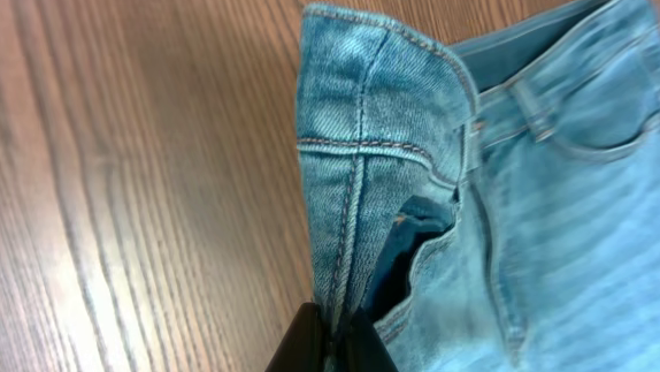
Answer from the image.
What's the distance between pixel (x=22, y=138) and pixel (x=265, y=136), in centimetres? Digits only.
15.2
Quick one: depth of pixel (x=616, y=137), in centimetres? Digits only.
28.2
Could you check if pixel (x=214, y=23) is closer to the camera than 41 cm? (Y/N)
Y
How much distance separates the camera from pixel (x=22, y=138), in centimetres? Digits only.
23.7
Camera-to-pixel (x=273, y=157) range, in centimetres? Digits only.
25.7
